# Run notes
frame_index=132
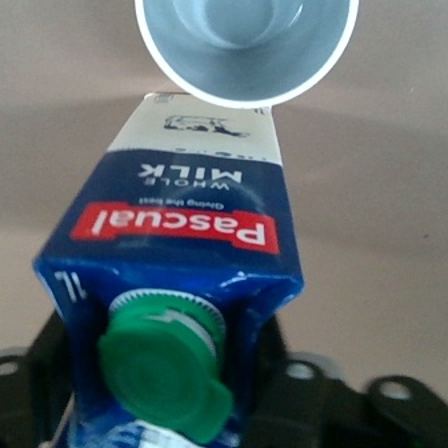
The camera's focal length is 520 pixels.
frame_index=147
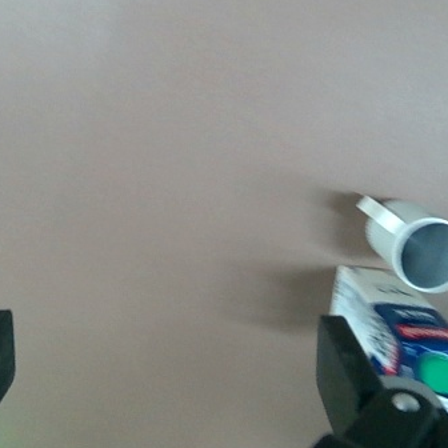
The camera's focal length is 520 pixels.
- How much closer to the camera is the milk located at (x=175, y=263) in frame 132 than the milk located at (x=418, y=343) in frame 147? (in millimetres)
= 344
